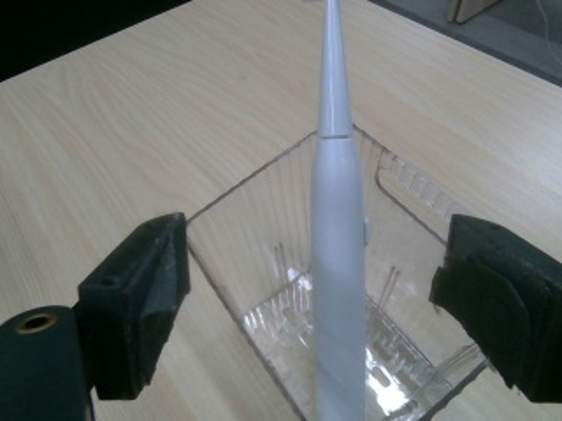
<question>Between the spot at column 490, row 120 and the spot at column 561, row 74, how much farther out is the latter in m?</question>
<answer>roughly 0.98 m</answer>
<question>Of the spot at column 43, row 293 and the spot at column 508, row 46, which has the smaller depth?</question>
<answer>the spot at column 43, row 293</answer>
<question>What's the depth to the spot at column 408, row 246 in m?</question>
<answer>roughly 0.18 m</answer>
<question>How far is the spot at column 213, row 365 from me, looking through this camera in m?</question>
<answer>roughly 0.23 m</answer>
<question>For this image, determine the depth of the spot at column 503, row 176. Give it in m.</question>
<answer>roughly 0.30 m</answer>
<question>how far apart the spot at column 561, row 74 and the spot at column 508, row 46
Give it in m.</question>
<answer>roughly 0.22 m</answer>
